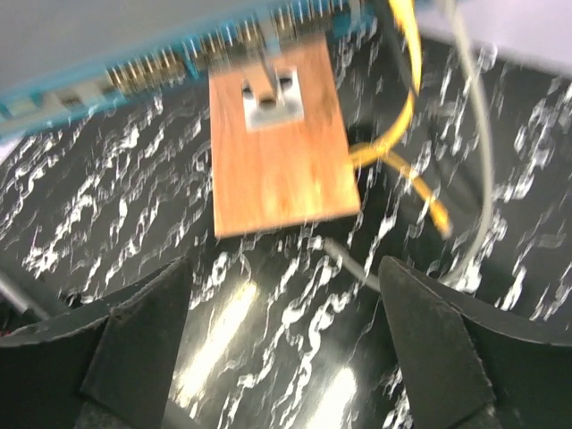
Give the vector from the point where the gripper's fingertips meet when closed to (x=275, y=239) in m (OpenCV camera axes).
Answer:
(-0.019, 0.013, 0.380)

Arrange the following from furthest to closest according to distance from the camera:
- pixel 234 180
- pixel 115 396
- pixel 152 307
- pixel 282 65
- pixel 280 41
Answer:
pixel 282 65 > pixel 234 180 > pixel 280 41 > pixel 152 307 > pixel 115 396

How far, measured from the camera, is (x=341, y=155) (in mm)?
541

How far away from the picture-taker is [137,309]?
0.312 feet

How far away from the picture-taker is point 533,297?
43.5 cm

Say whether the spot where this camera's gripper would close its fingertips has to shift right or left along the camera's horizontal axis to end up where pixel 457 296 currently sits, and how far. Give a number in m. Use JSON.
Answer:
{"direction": "right", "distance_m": 0.049}

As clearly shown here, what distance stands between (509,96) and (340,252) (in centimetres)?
35.7

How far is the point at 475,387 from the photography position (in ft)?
0.24

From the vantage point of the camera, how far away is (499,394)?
0.07m

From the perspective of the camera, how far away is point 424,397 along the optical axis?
4.04 inches

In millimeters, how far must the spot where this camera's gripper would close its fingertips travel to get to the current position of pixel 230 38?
192

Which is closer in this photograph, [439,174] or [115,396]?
[115,396]

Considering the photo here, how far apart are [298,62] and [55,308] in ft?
1.92

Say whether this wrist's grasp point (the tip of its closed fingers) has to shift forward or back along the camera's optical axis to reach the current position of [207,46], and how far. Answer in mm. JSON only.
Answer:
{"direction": "forward", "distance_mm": 111}

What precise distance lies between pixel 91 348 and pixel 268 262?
0.45 metres

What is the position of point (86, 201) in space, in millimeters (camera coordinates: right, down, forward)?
(-366, -30, 625)

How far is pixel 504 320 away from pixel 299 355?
1.380 feet

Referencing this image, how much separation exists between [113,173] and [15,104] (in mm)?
359

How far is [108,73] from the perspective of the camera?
0.897 feet

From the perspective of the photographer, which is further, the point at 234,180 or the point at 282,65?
the point at 282,65

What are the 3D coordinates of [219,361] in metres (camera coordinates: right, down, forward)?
(-0.098, 0.199, 0.486)

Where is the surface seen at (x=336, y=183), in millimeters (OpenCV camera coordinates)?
(70, -52, 527)

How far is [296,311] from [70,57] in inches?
15.01

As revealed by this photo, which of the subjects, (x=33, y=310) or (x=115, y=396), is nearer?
(x=115, y=396)

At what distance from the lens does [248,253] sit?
53.0 cm

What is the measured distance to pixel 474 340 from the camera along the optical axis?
7.4 centimetres

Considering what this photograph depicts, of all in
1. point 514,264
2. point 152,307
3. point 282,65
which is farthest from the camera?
point 282,65
